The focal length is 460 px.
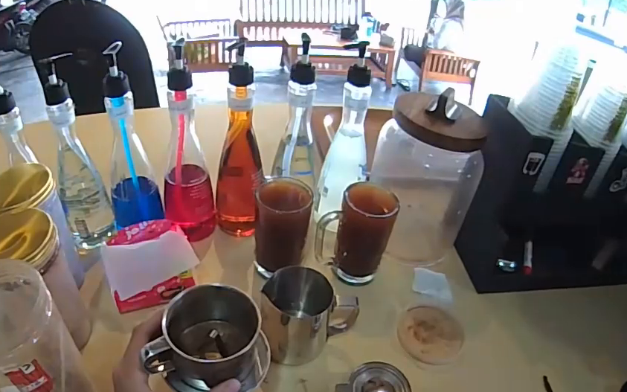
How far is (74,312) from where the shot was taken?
448mm

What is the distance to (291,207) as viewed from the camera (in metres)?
0.535

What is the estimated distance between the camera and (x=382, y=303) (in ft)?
1.927

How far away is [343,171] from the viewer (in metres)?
0.629

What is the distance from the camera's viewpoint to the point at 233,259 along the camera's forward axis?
2.010ft

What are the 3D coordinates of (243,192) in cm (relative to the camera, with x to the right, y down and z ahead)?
(-9.3, -0.5, 60.8)

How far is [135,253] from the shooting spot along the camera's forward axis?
1.648ft

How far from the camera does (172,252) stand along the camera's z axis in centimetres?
51.5

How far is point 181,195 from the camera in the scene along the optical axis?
1.920 ft

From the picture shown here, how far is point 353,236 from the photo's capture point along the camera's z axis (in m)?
0.574
